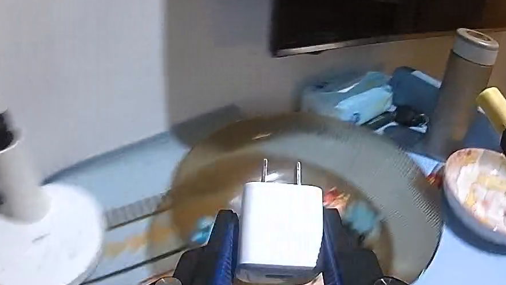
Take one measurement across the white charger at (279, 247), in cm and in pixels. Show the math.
Actual size ~ 3.2 cm
Edges: (277, 283), (283, 182)
Size in the image = sqrt((283 - 277)**2 + (283 - 182)**2) = 101 px
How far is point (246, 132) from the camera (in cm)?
41.5
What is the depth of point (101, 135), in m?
0.410
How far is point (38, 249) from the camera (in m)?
0.289
